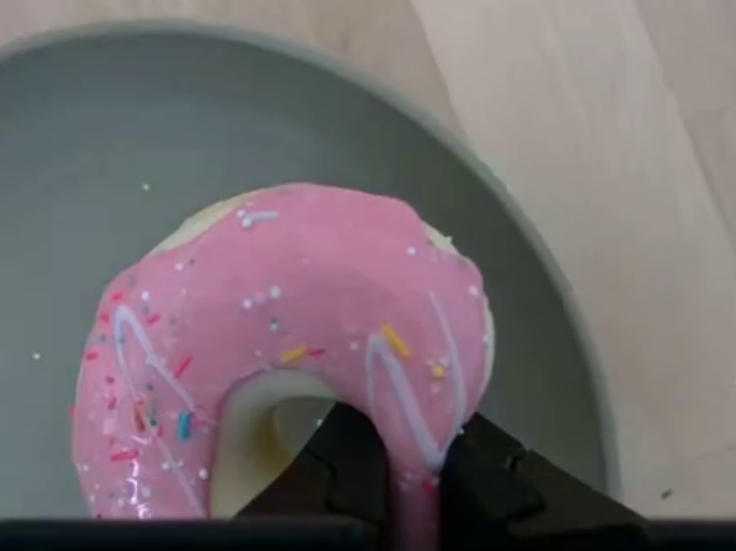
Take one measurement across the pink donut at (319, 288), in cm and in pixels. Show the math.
Actual size: about 5.9 cm
Opposite edges: (93, 330), (466, 420)
Size in pixels = sqrt((466 - 93)^2 + (420 - 330)^2) = 384 px
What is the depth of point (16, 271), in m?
0.14
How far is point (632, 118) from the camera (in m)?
0.13
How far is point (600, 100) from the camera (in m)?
0.13
